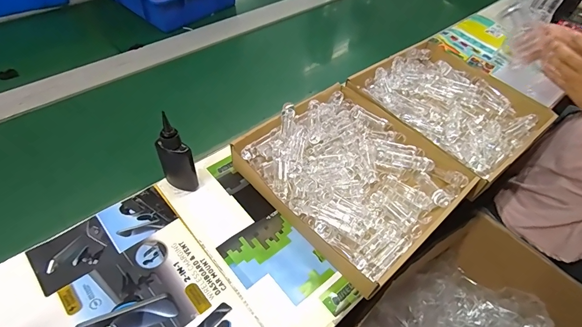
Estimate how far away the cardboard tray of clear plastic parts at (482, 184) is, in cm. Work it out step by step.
Opposite edges: (382, 59), (504, 172)
Real size ≈ 33.3 cm
Apparent size = sqrt((504 - 382)^2 + (172 - 59)^2) = 166 px
Focal length ≈ 340 px
Depth = focal length * real size / apparent size = 340 * 33.3 / 166 = 68.2 cm
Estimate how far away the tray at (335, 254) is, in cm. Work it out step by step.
Opposite edges: (267, 119), (409, 258)
Real size ≈ 32.3 cm
Apparent size = sqrt((409 - 267)^2 + (258 - 119)^2) = 199 px
Depth = focal length * real size / apparent size = 340 * 32.3 / 199 = 55.2 cm
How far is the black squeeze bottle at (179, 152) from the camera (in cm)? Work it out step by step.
Opposite edges: (162, 110), (190, 191)
Real size ≈ 12.5 cm
Apparent size = sqrt((190 - 162)^2 + (191 - 110)^2) = 86 px
Depth = focal length * real size / apparent size = 340 * 12.5 / 86 = 49.4 cm
